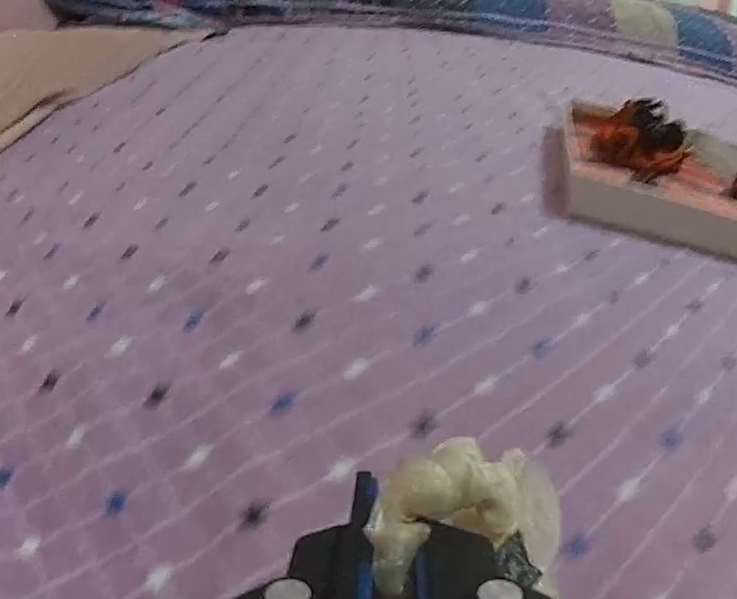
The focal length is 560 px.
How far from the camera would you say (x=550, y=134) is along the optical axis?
528 mm

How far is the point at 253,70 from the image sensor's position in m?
0.686

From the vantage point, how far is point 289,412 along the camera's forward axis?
20.9cm

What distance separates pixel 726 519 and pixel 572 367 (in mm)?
98

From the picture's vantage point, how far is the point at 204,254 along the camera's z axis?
30.2 centimetres

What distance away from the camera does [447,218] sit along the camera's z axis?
35.2cm

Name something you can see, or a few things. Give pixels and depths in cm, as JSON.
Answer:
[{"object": "frilly cream scrunchie", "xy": [462, 484], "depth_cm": 10.4}]

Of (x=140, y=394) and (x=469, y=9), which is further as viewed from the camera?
(x=469, y=9)

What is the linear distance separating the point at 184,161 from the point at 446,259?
239 mm

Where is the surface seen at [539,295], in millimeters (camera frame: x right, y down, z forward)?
(89, -3, 285)

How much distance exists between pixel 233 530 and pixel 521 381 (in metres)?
0.133

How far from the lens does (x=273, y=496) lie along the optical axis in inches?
7.00

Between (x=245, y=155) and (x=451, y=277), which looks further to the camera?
(x=245, y=155)

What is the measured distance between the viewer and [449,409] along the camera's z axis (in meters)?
0.215

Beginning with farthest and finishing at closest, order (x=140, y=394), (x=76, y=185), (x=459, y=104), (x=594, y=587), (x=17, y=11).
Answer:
(x=17, y=11)
(x=459, y=104)
(x=76, y=185)
(x=140, y=394)
(x=594, y=587)

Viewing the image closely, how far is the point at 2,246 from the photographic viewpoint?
0.309m

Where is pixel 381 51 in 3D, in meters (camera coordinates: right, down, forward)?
(0.017, -0.387, 0.814)

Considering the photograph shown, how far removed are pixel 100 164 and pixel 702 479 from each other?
46.9cm
